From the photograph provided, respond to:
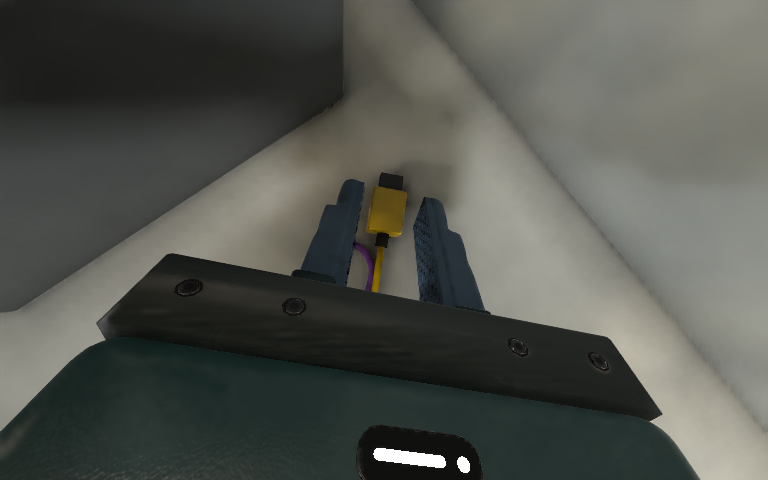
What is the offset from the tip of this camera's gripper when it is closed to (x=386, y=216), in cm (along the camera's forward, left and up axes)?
(1.1, 0.2, -0.5)

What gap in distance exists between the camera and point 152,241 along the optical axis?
0.515 feet

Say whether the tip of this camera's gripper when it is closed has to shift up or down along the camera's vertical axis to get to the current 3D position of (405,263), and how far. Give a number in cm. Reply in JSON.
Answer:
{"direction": "down", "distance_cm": 3.3}

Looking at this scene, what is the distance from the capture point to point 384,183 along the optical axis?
0.553 ft

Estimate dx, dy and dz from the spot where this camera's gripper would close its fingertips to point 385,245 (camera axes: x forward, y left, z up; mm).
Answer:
(13, 2, -22)

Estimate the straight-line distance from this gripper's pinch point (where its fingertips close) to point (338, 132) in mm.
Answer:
66

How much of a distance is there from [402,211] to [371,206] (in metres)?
0.018

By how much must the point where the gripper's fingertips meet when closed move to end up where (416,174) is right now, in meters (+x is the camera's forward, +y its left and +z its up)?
(0.033, -0.018, 0.024)

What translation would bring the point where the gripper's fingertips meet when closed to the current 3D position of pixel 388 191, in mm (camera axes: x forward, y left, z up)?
(14, 1, 10)

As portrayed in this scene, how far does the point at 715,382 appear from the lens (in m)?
0.194

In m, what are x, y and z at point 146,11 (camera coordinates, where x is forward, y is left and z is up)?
(0.077, 0.064, 0.062)

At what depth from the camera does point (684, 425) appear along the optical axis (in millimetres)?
187

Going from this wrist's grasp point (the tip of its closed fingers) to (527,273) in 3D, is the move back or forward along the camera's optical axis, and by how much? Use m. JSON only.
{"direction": "forward", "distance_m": 0.034}

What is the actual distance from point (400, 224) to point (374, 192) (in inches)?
0.94

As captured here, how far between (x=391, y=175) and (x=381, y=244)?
42 millimetres

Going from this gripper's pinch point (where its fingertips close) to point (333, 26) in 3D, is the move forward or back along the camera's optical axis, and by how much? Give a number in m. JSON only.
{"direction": "back", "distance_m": 0.025}

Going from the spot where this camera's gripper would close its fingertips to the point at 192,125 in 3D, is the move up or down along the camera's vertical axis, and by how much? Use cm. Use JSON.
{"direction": "up", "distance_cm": 3.0}

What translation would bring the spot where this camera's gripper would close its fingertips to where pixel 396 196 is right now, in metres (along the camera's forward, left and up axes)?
(0.014, -0.004, 0.007)

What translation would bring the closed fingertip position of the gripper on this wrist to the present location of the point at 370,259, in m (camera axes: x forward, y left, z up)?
(0.017, 0.011, -0.030)

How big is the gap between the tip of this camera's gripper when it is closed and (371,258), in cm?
3.6
